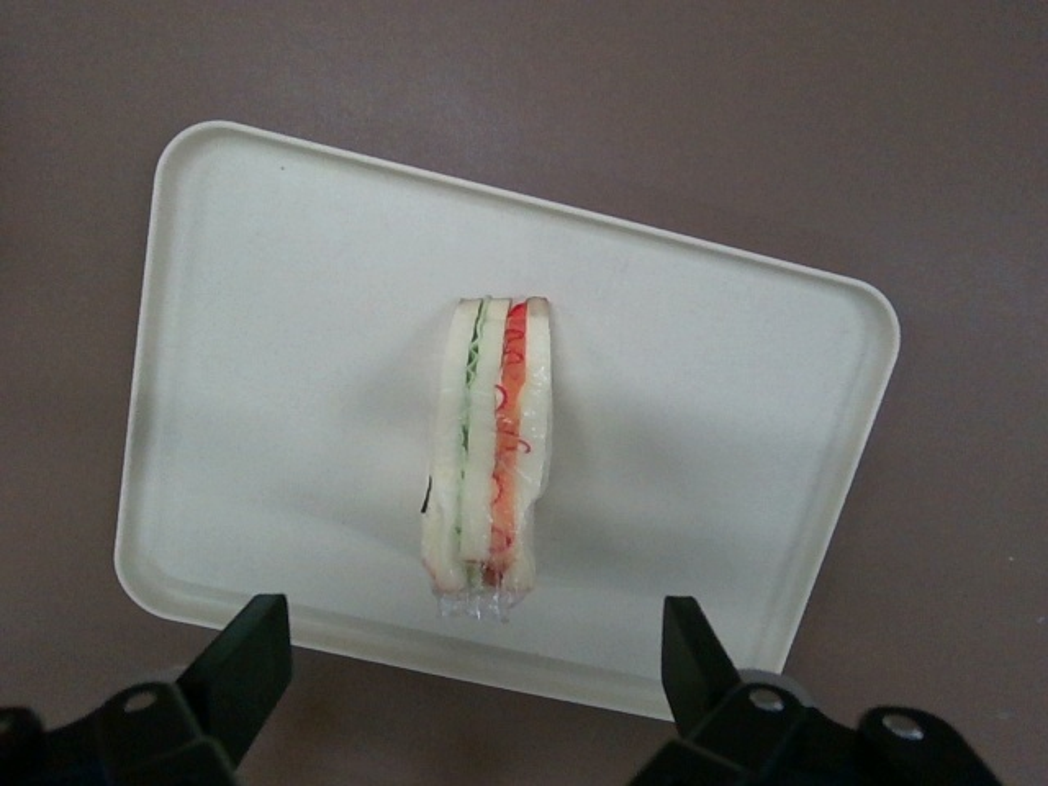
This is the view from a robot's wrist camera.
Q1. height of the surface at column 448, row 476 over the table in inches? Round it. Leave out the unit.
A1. 3

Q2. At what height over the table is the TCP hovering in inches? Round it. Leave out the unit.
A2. 7

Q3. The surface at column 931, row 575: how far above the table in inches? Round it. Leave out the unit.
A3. 0

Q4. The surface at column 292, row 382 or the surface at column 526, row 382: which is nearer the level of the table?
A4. surface at column 292, row 382

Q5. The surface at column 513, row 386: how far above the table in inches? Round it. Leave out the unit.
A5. 2

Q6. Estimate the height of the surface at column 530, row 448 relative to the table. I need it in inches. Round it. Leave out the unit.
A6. 3

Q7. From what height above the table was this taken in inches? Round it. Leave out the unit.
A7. 13

